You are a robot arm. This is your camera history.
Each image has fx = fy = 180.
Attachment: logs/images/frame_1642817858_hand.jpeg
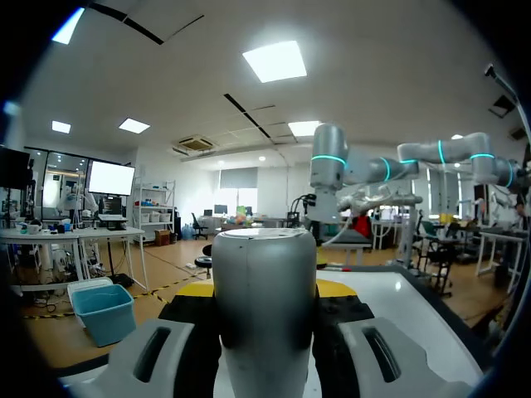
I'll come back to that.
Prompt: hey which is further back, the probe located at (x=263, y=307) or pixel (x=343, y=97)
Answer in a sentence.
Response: Pixel (x=343, y=97) is farther.

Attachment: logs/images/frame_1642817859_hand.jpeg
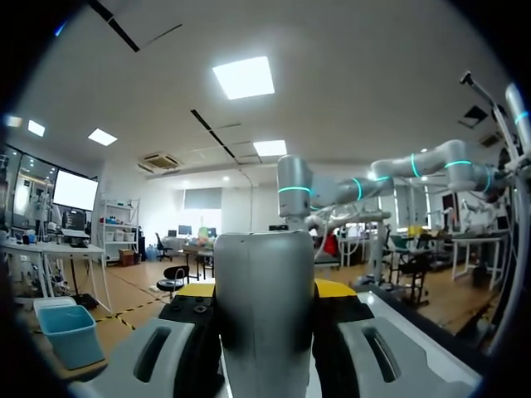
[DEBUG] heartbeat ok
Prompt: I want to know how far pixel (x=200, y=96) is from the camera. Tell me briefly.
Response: 178 cm from the camera.

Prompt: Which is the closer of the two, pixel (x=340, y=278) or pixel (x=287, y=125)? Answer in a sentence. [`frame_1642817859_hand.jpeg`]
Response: I'd say pixel (x=287, y=125).

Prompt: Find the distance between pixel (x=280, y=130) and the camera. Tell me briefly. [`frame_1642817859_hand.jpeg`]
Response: 275 cm or so.

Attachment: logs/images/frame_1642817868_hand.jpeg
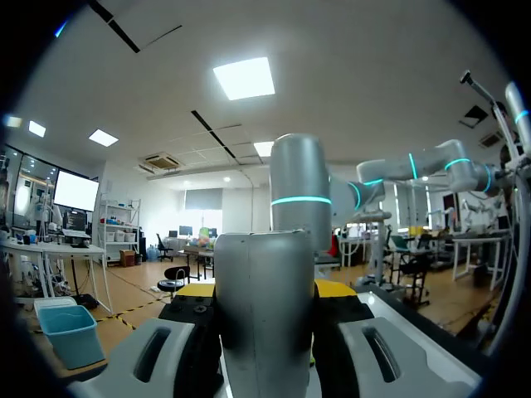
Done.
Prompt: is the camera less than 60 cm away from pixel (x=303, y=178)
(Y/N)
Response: Y

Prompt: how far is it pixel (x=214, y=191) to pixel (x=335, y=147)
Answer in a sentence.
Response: The distance is about 369 cm.

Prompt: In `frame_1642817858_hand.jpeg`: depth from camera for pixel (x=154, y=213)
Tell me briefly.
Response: Roughly 384 cm.

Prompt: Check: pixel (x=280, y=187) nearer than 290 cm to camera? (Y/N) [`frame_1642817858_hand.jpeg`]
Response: N

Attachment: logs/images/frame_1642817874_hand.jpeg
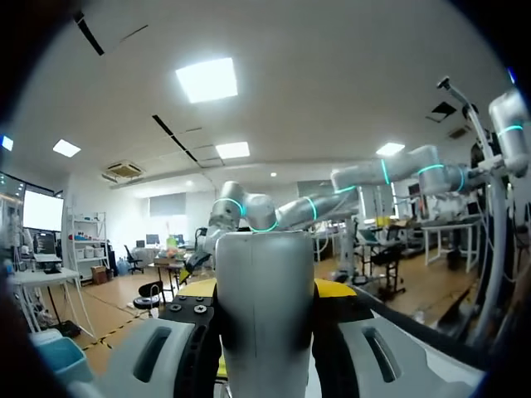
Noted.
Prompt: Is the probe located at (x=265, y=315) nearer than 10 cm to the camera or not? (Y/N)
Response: Y

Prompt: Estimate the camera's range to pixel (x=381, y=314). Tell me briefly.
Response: Depth: 40 cm.

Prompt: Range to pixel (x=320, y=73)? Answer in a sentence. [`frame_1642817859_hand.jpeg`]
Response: The camera is 147 cm from pixel (x=320, y=73).

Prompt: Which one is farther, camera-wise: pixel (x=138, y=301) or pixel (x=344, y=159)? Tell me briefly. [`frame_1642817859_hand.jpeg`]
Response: Looks like pixel (x=344, y=159).

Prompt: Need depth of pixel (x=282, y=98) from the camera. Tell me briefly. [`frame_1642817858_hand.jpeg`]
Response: Maybe 227 cm.

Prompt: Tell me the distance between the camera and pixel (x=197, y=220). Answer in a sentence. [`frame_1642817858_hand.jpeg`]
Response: Pixel (x=197, y=220) sits about 542 cm away.

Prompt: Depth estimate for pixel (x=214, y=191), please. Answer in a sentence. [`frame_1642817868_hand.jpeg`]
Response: Pixel (x=214, y=191) sits about 522 cm away.

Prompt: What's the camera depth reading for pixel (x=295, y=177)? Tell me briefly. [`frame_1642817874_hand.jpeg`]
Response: Looks like 511 cm.

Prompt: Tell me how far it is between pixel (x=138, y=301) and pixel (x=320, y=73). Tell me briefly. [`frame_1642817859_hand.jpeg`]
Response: Around 354 cm, point to point.

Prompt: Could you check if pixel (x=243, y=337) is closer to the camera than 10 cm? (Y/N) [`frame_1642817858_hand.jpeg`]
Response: Y

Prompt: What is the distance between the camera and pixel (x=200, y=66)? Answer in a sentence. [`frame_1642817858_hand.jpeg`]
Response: That's 146 cm.

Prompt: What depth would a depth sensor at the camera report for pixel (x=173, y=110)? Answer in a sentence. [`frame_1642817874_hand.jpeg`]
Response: I'd estimate 178 cm.

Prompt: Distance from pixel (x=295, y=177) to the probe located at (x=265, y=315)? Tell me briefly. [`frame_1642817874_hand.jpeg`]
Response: Approximately 517 cm.

